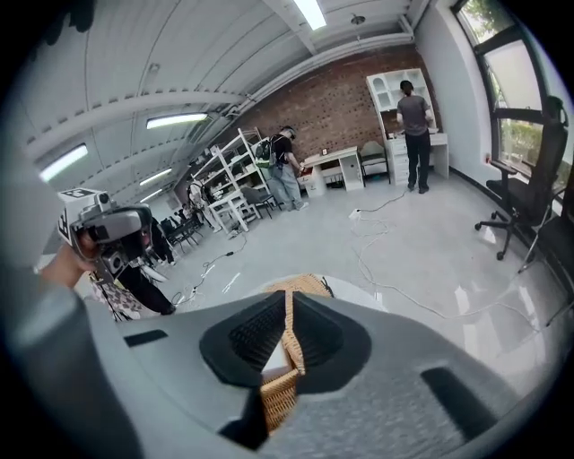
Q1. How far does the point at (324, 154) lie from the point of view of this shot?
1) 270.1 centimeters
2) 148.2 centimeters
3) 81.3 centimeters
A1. 1

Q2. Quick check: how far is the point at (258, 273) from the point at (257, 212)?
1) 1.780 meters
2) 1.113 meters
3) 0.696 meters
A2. 1

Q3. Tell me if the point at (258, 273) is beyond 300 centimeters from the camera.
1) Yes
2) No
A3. 2

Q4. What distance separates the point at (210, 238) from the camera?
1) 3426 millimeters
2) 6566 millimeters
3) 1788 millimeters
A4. 1

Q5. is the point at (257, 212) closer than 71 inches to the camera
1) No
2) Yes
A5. 1

